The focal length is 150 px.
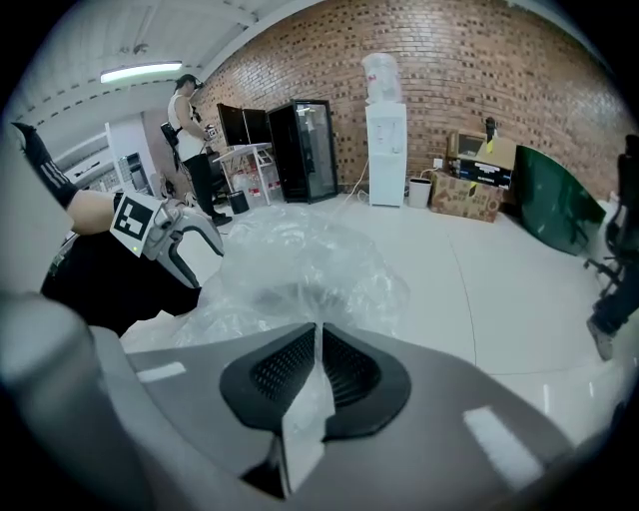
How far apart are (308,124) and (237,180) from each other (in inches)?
48.56

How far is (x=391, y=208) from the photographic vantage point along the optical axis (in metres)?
1.250

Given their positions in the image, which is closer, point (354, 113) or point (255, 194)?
point (354, 113)

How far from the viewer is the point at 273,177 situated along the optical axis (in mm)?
1836

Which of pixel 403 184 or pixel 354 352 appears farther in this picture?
pixel 403 184

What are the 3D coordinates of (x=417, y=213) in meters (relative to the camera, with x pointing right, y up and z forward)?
(0.819, 0.311, 1.119)

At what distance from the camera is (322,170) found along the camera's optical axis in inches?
61.59

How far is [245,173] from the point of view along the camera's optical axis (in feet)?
5.876

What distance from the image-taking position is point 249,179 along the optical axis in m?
1.752

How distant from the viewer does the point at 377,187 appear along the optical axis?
1.218 meters

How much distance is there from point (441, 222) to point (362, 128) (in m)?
1.211

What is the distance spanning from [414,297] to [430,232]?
0.591 meters

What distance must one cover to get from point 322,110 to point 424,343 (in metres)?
1.932

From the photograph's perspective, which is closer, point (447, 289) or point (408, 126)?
point (447, 289)

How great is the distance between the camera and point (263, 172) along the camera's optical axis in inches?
67.57

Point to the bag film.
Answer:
[308, 399]

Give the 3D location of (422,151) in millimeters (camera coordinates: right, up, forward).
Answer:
(1012, 976, 1159)

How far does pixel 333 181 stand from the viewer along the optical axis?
5.472 feet
